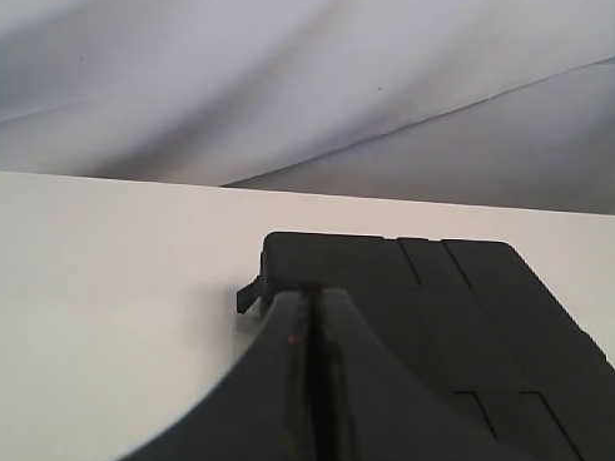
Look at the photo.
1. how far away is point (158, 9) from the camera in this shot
around 83.7 centimeters
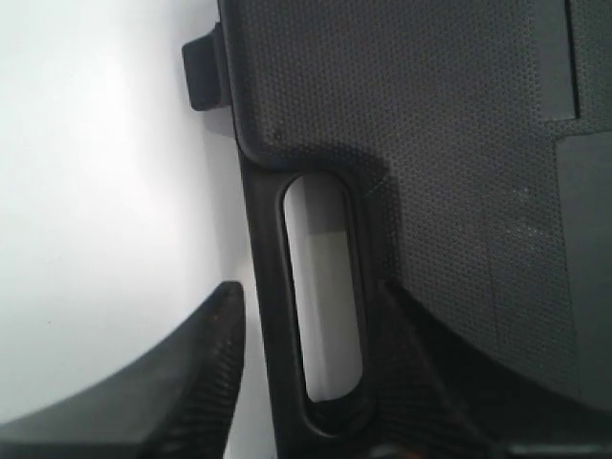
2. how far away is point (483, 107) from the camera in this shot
around 15.5 centimeters
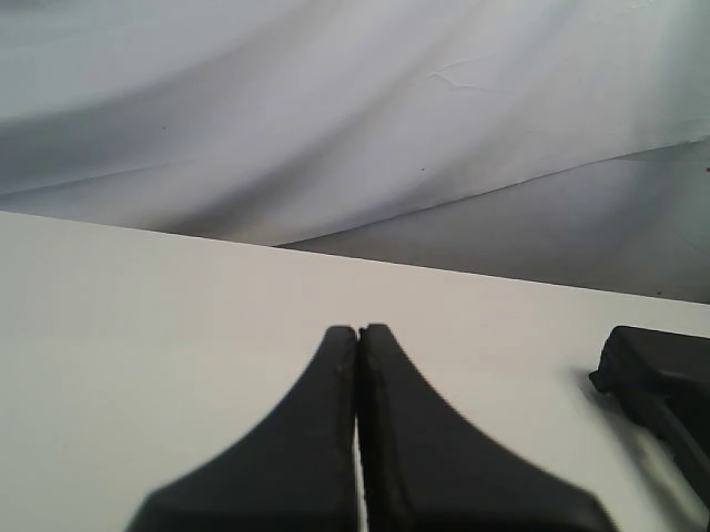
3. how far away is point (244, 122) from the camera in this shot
around 88.2 centimeters
